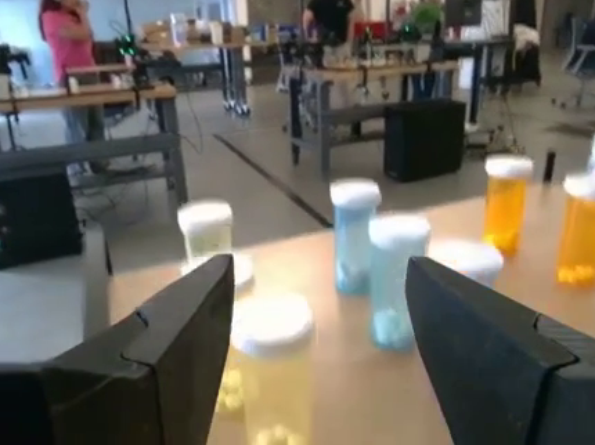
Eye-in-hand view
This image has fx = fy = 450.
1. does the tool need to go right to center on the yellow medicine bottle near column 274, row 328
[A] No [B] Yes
[A] No
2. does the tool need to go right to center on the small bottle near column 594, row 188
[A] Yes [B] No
[A] Yes
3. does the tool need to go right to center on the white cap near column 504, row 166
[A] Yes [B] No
[A] Yes
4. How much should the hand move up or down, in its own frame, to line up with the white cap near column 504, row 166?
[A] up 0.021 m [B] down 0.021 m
[B] down 0.021 m
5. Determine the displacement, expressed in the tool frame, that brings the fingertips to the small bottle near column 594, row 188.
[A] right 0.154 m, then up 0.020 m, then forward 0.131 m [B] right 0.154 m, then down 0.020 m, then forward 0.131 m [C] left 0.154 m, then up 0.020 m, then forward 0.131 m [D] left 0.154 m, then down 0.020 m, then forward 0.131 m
[B] right 0.154 m, then down 0.020 m, then forward 0.131 m
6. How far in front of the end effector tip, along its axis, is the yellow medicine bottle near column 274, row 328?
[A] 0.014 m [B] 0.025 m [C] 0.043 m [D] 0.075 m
[B] 0.025 m
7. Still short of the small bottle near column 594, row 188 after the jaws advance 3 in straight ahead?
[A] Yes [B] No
[A] Yes
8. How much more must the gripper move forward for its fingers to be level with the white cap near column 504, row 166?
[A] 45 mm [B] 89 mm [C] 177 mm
[C] 177 mm
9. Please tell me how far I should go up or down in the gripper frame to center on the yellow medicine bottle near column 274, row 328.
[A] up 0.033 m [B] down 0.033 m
[B] down 0.033 m
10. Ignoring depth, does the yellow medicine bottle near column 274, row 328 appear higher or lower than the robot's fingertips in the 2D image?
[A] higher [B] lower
[B] lower
